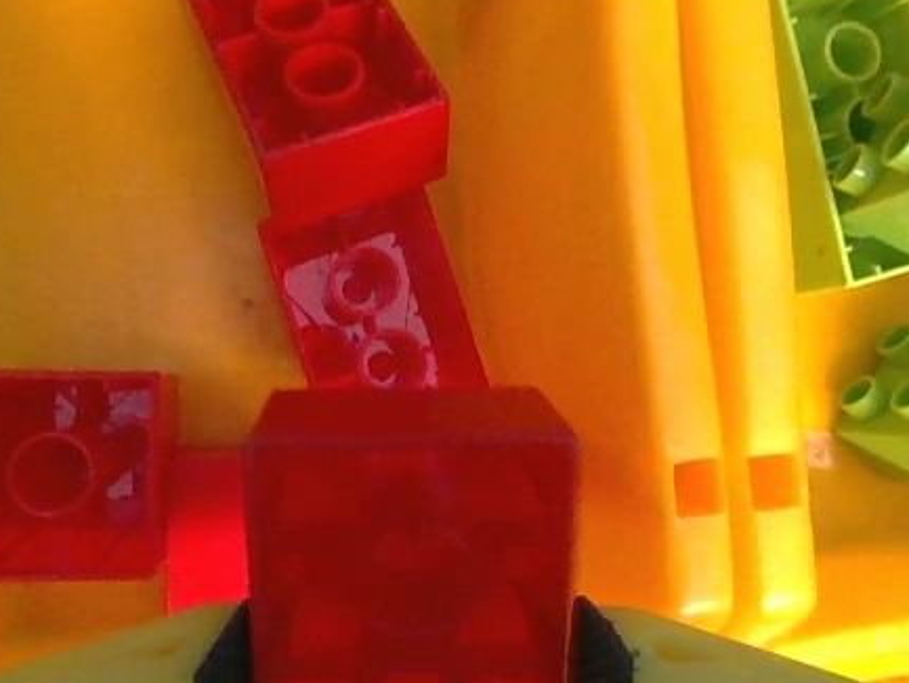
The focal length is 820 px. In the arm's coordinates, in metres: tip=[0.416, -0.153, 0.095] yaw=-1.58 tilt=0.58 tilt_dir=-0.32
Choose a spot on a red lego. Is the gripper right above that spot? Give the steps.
Red lego: pixel (410, 625)
Going straight down, the gripper lands at: (416, 648)
Gap right in the image ≈ -0.003 m
Gap up in the image ≈ 0.006 m
Image right, in the arm's axes = (cos(yaw), sin(yaw)) = (cos(-1.58), sin(-1.58)) = (-0.009, -1.000)
Image up, in the arm's axes = (-sin(yaw), cos(yaw)) = (1.000, -0.009)
Move = gap right × image right + gap up × image up = -0.003 × (-0.009, -1.000) + 0.006 × (1.000, -0.009) = (0.006, 0.003) m
New position = tip + move = (0.416, -0.153) + (0.006, 0.003) = (0.422, -0.150) m
Length of the move = √(0.006² + 0.003²) = 0.007 m
Lined up (within 0.02 m)? 0.007 < 0.02, so yes
